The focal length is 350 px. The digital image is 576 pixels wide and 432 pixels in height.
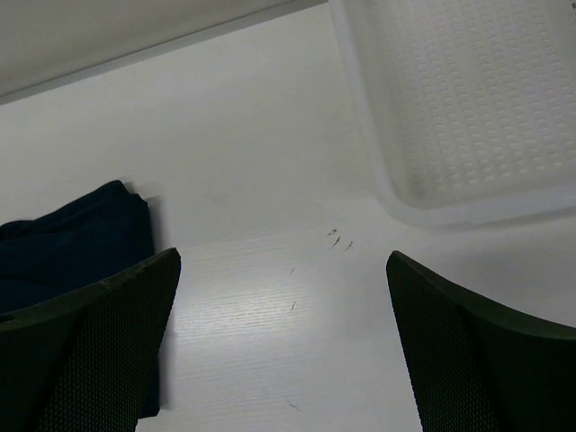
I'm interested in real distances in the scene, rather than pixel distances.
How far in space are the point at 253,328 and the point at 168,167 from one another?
219 mm

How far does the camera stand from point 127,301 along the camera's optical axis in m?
0.10

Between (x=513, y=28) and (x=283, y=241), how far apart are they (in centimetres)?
33.9

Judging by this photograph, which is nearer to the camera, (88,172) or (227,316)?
(227,316)

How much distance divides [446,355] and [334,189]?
0.30 m

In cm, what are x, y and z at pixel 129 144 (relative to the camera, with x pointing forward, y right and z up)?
(45.5, -21.6, 8.9)

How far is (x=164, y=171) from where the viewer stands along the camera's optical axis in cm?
43.5

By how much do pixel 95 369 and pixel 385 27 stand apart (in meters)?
0.44

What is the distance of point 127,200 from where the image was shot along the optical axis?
1.340ft

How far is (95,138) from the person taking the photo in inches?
18.45

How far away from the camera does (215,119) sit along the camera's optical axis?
43.5cm

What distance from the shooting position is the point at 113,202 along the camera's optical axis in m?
0.41

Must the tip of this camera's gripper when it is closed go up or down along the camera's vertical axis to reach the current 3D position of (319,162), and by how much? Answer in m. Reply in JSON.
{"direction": "up", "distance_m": 0.076}

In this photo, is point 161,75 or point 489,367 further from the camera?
point 161,75

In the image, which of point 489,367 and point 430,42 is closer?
point 489,367

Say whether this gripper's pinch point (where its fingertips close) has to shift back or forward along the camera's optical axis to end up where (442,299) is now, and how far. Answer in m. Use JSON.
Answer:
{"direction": "back", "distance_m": 0.056}

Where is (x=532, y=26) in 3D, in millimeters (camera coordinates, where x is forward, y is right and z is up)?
(374, 253, 200)

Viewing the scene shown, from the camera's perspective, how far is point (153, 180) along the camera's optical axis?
435mm

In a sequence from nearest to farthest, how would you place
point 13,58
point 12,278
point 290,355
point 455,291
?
point 455,291 < point 290,355 < point 12,278 < point 13,58

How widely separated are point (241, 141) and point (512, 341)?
1.274 ft

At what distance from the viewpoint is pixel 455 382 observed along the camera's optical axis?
85 mm

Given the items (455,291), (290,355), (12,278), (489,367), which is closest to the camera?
(489,367)

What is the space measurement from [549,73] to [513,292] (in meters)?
0.23

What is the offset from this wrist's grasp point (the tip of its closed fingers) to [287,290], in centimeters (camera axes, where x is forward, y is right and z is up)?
(22.4, -0.3, -6.2)

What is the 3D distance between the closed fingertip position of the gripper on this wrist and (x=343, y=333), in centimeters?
23.4

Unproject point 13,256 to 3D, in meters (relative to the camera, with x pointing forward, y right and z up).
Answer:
(0.429, -0.346, -0.053)

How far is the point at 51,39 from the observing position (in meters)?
0.46
